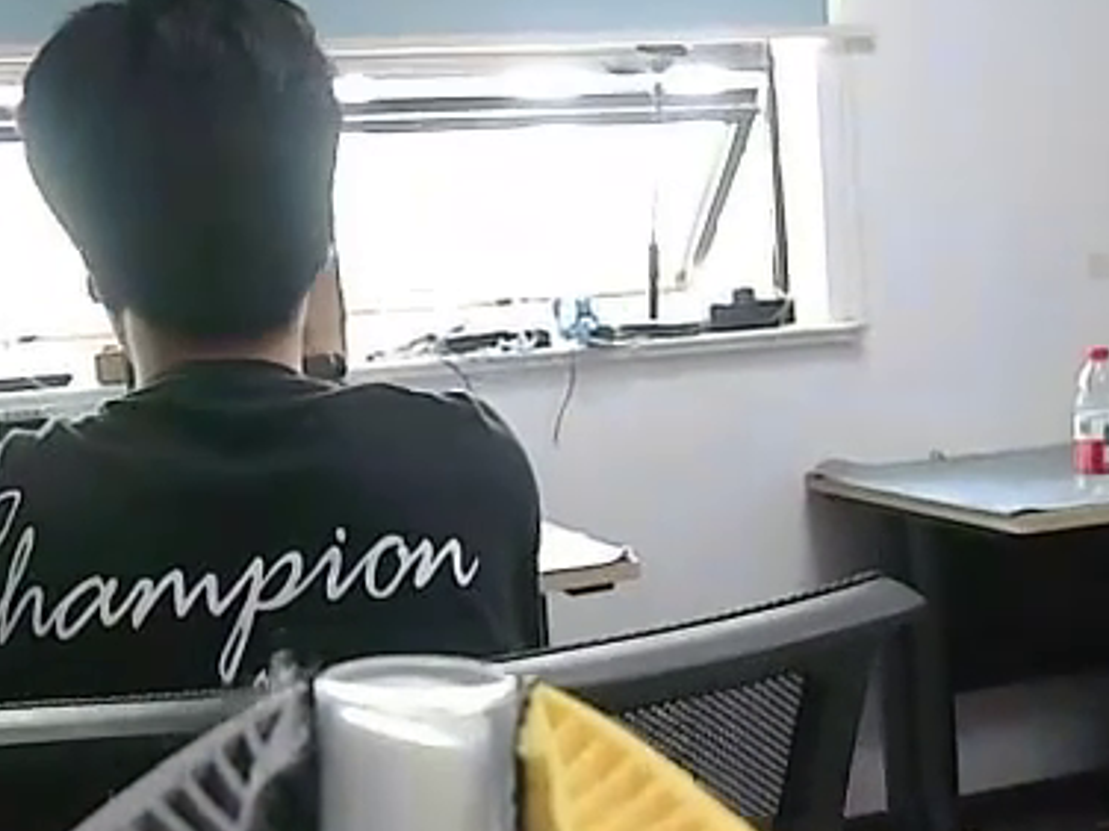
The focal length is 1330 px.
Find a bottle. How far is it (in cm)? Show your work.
Position in the image: (1095, 396)
Edge pixels: (1098, 346), (1098, 475)
Size in pixels = 475 - 346 = 129 px
Real size ≈ 17.2 cm
Depth = focal length · real size / size in pixels = 1330 · 17.2 / 129 = 177.3 cm
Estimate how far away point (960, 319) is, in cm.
209.4
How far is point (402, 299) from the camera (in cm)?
201.6
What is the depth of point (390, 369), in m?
1.936
